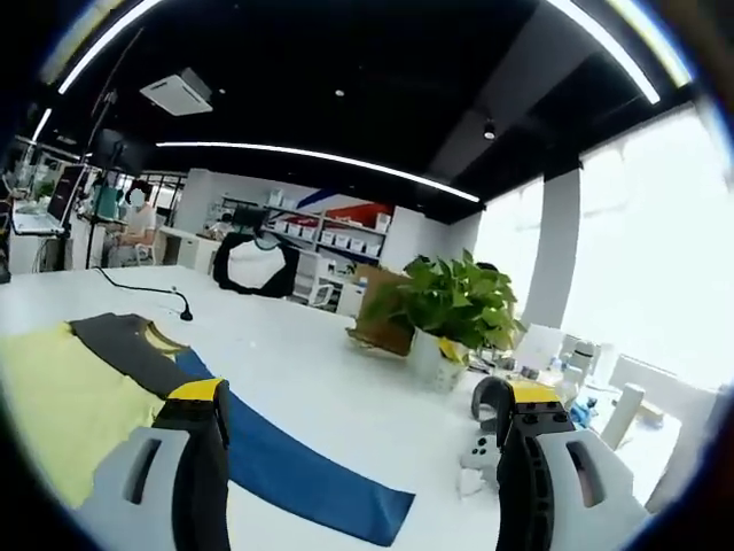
<question>Order pixel column 565, row 203 and pixel column 344, row 476 by distance to the camera: which is closest?
A) pixel column 565, row 203
B) pixel column 344, row 476</question>
<answer>B</answer>
<question>pixel column 329, row 149 or pixel column 481, row 447 nearer to camera
A) pixel column 481, row 447
B) pixel column 329, row 149</question>
<answer>A</answer>
<question>Pixel column 497, row 187 is how far from the camera?
A) 326.5 cm
B) 208.2 cm</question>
<answer>A</answer>
<question>From where the camera stands, is pixel column 280, row 413 or pixel column 413, row 412 closer?
A) pixel column 413, row 412
B) pixel column 280, row 413</question>
<answer>B</answer>
<question>Calculate the distance from pixel column 280, row 413 to pixel column 565, row 203.
A) 281.5 cm
B) 183.8 cm
C) 120.0 cm</question>
<answer>A</answer>
<question>How much is the distance from pixel column 481, row 447 to pixel column 497, row 187?
A) 204.6 cm
B) 106.5 cm
C) 755.0 cm
D) 393.1 cm</question>
<answer>D</answer>
